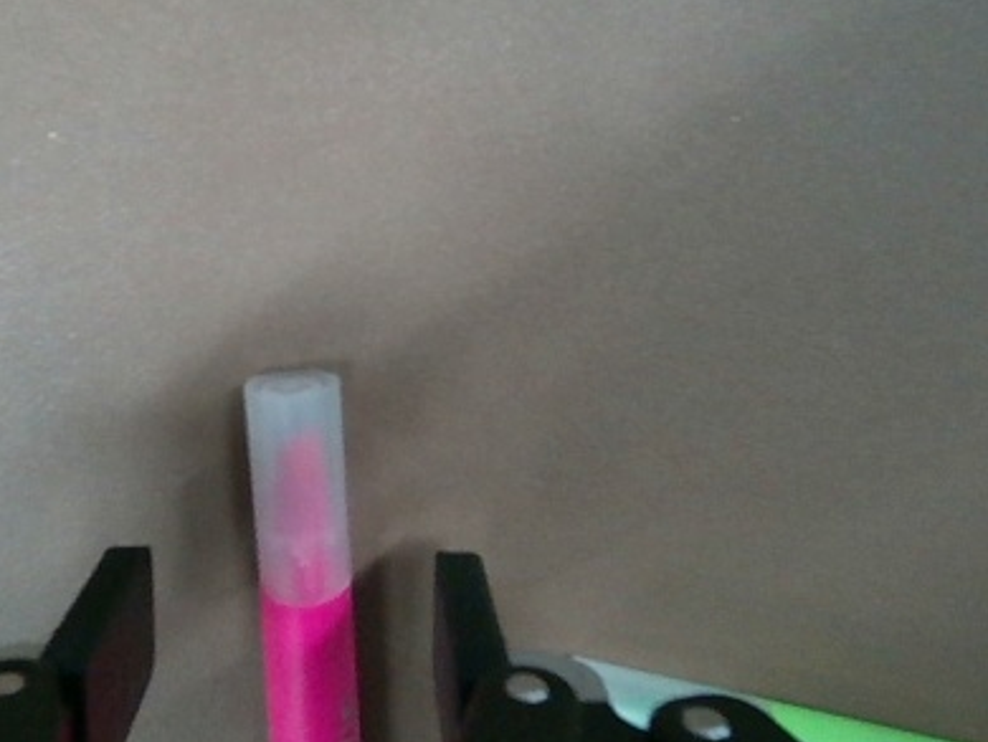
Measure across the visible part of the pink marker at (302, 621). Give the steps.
Actual size ≈ 1.5 cm
Endpoints: (265, 624), (353, 619)
Size in pixels = √((353 - 265)² + (624 - 619)²) = 88 px
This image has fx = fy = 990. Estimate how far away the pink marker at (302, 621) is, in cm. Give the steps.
Distance from the camera = focal length × actual size / size in pixels = 990 × 1.5 / 88 = 16.9 cm
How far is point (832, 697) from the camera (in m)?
0.18
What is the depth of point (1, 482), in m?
0.17
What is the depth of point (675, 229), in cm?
16.4
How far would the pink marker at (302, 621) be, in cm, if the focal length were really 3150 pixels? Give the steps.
Distance from the camera = focal length × actual size / size in pixels = 3150 × 1.5 / 88 = 53.7 cm
